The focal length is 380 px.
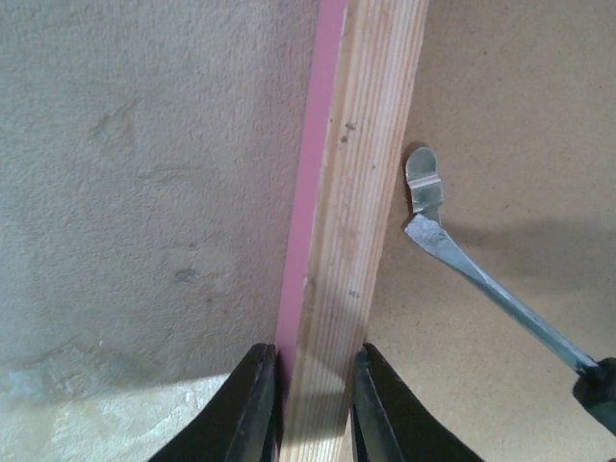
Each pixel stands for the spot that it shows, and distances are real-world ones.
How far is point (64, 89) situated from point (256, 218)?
0.149ft

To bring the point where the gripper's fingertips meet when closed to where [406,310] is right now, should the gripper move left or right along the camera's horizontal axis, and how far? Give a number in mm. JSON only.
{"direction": "right", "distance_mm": 24}

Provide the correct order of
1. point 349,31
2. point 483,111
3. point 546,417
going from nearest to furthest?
point 349,31
point 483,111
point 546,417

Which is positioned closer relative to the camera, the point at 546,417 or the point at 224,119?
the point at 224,119

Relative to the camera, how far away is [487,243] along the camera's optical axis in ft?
0.315

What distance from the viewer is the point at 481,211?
0.305ft

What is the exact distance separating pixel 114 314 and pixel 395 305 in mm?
68

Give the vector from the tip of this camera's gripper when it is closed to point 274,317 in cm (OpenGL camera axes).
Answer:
(-1.0, 1.2, -0.2)

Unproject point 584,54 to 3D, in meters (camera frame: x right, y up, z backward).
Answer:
(0.065, 0.042, -0.087)

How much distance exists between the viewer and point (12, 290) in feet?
0.261

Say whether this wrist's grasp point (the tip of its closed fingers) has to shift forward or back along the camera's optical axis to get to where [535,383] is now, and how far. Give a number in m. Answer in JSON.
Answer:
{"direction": "forward", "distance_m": 0.023}

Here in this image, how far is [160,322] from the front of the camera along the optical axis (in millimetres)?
90

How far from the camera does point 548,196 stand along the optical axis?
0.097 meters

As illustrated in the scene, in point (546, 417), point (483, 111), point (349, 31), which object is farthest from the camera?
point (546, 417)

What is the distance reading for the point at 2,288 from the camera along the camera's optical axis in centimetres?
7.9

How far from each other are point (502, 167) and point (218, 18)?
0.072 metres

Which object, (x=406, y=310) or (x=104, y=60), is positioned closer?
(x=104, y=60)

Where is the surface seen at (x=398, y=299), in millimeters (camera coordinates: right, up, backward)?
(23, -17, -95)

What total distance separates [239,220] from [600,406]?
82 mm

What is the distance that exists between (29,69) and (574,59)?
4.57 inches

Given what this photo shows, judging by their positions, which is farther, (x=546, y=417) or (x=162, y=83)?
(x=546, y=417)

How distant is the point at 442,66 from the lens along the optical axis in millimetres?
79

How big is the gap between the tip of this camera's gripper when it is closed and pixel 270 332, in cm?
1.4

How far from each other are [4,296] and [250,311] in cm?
5.3

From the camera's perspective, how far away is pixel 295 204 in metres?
0.087

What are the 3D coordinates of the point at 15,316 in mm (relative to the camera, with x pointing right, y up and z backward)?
(-64, -18, -81)

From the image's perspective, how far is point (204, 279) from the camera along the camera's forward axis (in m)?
0.089
